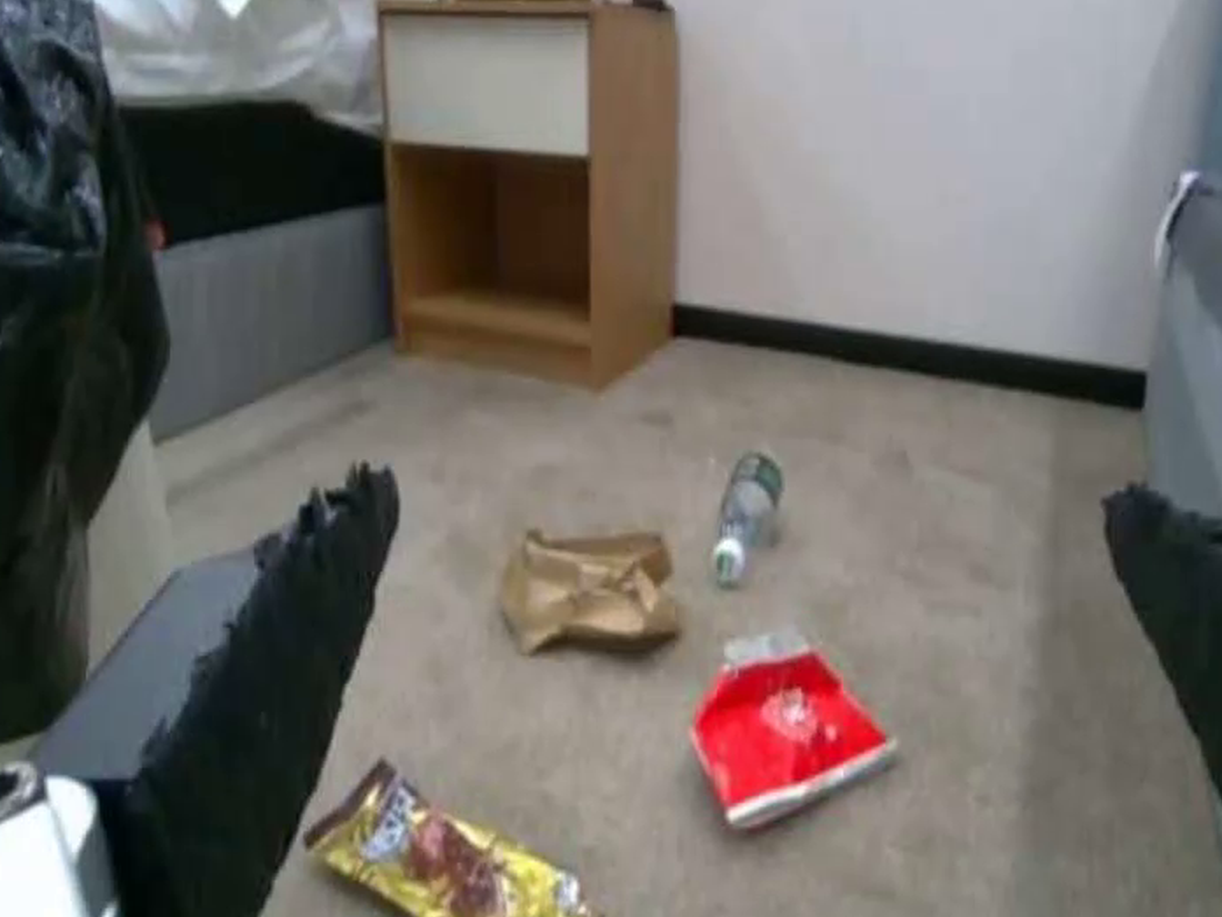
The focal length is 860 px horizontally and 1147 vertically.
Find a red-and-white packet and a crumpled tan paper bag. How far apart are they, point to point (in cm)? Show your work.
Red-and-white packet: pixel (786, 730), depth ≈ 64.3 cm
Crumpled tan paper bag: pixel (589, 590), depth ≈ 78.7 cm
Offset across the image ≈ 17.6 cm
Depth offset = 78.7 − 64.3 = 14.4 cm
Distance = √(offset across the image² + depth offset²) = √(17.6² + 14.4²) = 22.7 cm
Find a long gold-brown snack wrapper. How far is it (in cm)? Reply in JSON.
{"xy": [453, 877], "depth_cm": 55.2}
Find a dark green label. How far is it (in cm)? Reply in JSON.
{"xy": [756, 476], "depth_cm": 95.3}
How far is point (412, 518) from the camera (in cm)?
99.0
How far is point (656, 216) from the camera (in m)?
1.52
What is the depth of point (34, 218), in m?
0.24
